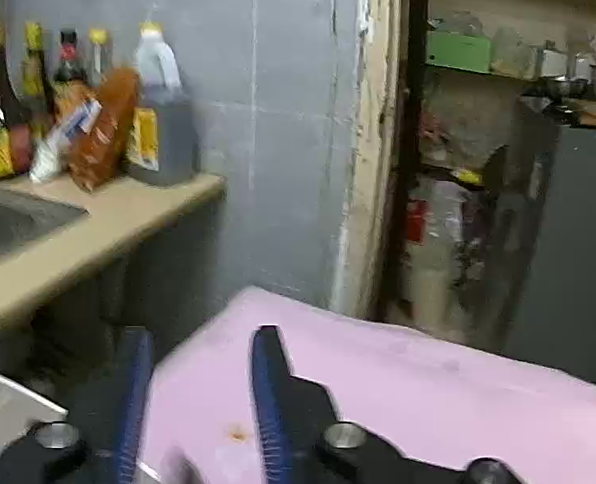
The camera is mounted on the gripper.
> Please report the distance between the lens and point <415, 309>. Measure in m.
Roughly 1.728 m.
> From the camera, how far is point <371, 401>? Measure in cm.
That's 35.3 cm.
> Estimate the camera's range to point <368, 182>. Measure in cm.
Maybe 73.4 cm.
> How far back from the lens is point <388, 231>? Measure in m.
Approximately 0.895 m.
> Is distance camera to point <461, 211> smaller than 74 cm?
no
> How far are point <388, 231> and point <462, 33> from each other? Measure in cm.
Best guess: 114.3 cm.
